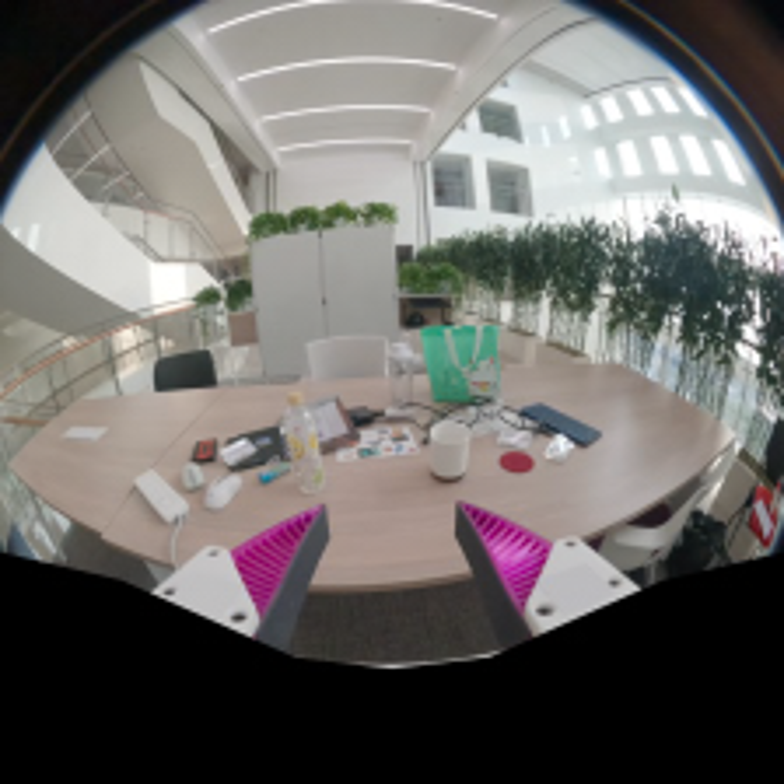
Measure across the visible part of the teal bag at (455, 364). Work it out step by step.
Actual size: about 23.6 cm
Endpoints: (428, 364), (498, 364)
Size in the image = 498 - 428 = 70 px
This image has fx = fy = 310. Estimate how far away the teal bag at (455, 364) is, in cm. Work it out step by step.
Distance = focal length * actual size / size in the image = 310 * 23.6 / 70 = 104.5 cm
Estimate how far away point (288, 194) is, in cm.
649.7
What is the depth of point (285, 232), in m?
2.89
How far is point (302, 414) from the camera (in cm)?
56.1
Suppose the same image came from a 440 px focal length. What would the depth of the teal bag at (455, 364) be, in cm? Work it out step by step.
Distance = focal length * actual size / size in the image = 440 * 23.6 / 70 = 148.3 cm
